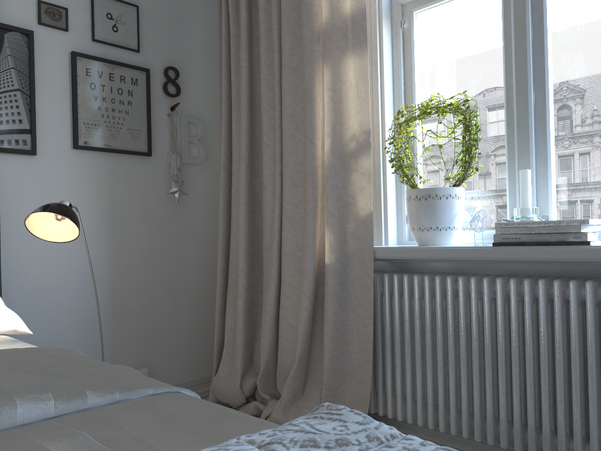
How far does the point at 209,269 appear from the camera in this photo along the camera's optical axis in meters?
2.72

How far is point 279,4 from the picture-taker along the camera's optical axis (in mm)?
2204

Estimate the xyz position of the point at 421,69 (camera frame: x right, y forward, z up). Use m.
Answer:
(0.50, 2.14, 0.68)

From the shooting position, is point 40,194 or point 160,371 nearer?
point 40,194

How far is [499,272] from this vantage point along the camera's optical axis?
1.80 m

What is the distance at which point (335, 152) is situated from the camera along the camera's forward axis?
197 centimetres

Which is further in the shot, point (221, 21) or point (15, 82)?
point (221, 21)

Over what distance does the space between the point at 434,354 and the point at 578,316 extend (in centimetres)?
52

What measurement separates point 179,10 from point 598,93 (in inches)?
76.8

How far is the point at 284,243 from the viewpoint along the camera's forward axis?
2130mm

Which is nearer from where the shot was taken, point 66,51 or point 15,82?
point 15,82

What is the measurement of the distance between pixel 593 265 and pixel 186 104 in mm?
1959

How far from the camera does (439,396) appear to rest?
1804mm

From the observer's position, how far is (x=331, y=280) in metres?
1.97

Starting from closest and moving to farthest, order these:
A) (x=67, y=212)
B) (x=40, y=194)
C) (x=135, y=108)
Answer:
(x=67, y=212) → (x=40, y=194) → (x=135, y=108)

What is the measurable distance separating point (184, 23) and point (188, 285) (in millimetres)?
1328

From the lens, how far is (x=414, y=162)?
7.02 feet

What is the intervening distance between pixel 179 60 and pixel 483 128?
1529 mm

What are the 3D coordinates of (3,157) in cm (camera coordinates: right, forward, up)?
(-116, 203, 30)

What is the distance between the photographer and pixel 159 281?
8.22 ft

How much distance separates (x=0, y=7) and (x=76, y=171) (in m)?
0.68

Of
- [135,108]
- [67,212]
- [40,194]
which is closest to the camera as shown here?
[67,212]

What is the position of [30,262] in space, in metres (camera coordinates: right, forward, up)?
(-1.09, 2.09, -0.11)
